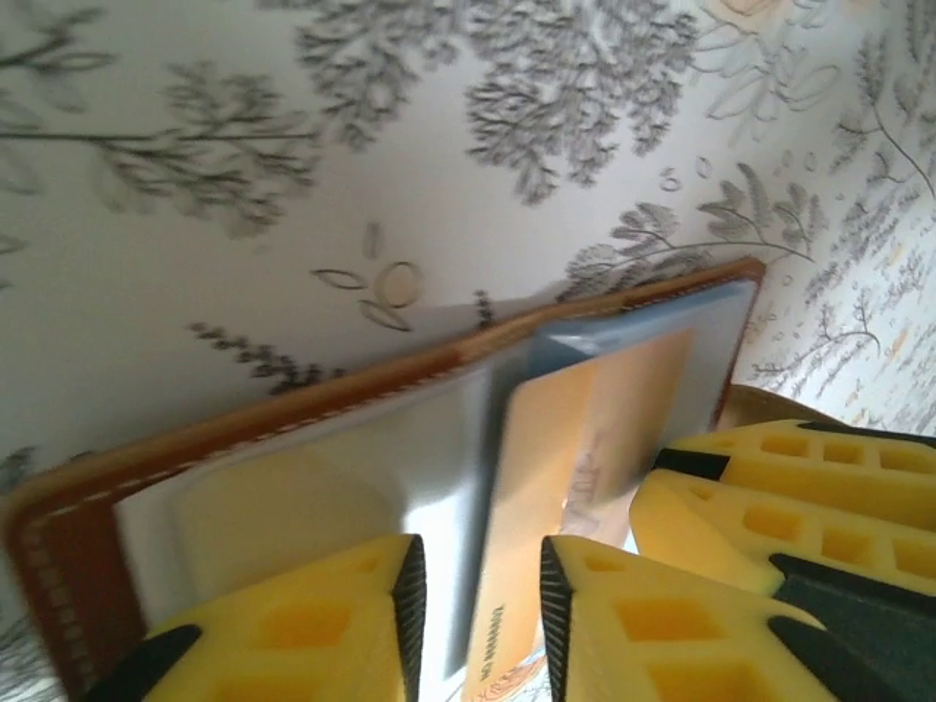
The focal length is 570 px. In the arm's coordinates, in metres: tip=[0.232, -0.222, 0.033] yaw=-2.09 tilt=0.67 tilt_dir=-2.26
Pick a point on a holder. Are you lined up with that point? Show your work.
Holder: pixel (221, 439)
Going straight down, the gripper lands at: (443, 518)
Gap right in the picture ≈ -0.031 m
Gap up in the picture ≈ 0.033 m
Picture right, in the arm's axes = (cos(yaw), sin(yaw)) = (cos(-2.09), sin(-2.09)) = (-0.496, -0.868)
Picture up, in the arm's axes = (-sin(yaw), cos(yaw)) = (0.868, -0.496)
Move = gap right × picture right + gap up × picture up = -0.031 × (-0.496, -0.868) + 0.033 × (0.868, -0.496) = (0.044, 0.011) m
New position = tip + move = (0.232, -0.222) + (0.044, 0.011) = (0.276, -0.211) m
Distance to move = √(0.044² + 0.011²) = 0.045 m
Lined up (within 0.02 m)? 0.045 ≥ 0.02, so no
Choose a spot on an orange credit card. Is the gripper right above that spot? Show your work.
Orange credit card: pixel (614, 426)
Going straight down, the gripper lands at: (443, 518)
Gap right in the picture ≈ 0.041 m
Gap up in the picture ≈ 0.003 m
Picture right, in the arm's axes = (cos(yaw), sin(yaw)) = (cos(-2.09), sin(-2.09)) = (-0.496, -0.868)
Picture up, in the arm's axes = (-sin(yaw), cos(yaw)) = (0.868, -0.496)
Move = gap right × picture right + gap up × picture up = 0.041 × (-0.496, -0.868) + 0.003 × (0.868, -0.496) = (-0.018, -0.037) m
New position = tip + move = (0.232, -0.222) + (-0.018, -0.037) = (0.214, -0.259) m
Distance to move = √((-0.018)² + (-0.037)²) = 0.041 m
Lined up (within 0.02 m)? 0.041 ≥ 0.02, so no
